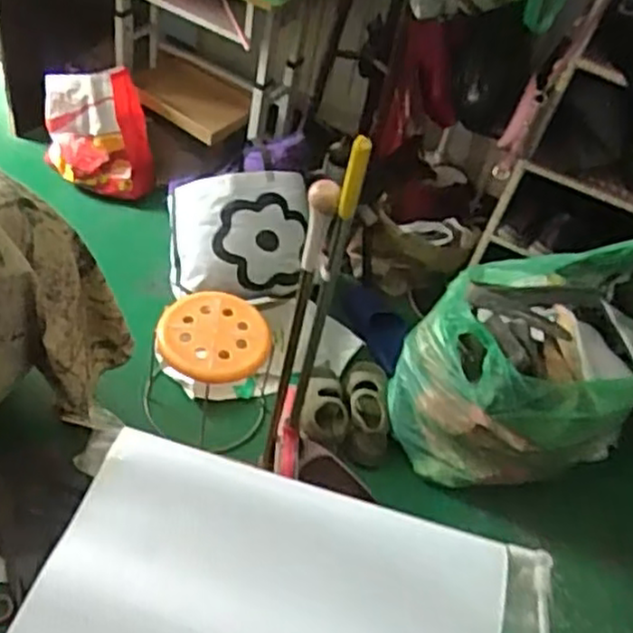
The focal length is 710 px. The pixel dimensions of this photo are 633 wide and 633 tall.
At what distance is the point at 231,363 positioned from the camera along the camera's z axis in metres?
1.453

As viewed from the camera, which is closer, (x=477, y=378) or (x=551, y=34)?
(x=477, y=378)

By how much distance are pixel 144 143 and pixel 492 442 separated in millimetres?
1307

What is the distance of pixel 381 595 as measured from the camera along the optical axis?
18.72 inches

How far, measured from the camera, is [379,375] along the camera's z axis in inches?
70.54

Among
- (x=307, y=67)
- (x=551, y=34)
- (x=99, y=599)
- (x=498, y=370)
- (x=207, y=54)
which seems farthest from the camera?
(x=207, y=54)

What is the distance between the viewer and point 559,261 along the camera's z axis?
164.2 cm

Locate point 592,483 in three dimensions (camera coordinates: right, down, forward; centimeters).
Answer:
(64.8, 39.4, 182.0)

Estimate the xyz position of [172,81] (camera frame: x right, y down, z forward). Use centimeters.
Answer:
(-45.4, -73.8, 217.2)

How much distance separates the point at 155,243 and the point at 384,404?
2.592ft

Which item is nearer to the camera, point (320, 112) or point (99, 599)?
point (99, 599)

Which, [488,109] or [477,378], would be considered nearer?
[477,378]

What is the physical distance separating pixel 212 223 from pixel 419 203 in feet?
2.107

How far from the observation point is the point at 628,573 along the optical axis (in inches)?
65.85

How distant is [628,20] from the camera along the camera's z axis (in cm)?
137.6

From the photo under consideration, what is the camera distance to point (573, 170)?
1656mm

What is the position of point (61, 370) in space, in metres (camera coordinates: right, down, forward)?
(-0.456, 0.097, 1.238)

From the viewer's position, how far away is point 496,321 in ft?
4.656

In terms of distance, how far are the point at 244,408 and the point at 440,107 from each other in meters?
0.868

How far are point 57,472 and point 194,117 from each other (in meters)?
1.143

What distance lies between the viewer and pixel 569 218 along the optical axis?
5.685 feet

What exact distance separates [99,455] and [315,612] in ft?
0.597

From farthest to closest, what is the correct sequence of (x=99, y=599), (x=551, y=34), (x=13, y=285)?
(x=551, y=34), (x=13, y=285), (x=99, y=599)
